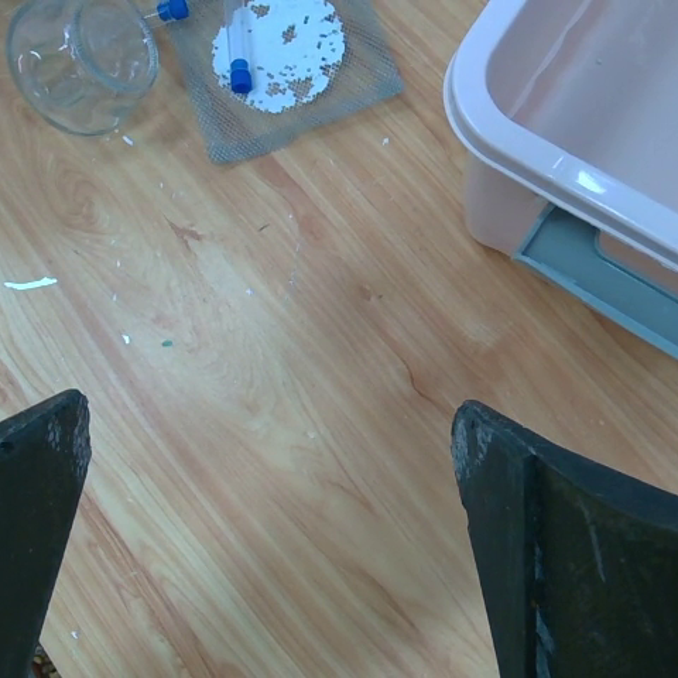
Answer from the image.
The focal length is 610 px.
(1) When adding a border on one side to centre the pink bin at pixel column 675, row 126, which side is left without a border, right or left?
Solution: left
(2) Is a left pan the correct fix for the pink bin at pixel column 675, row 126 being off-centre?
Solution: no
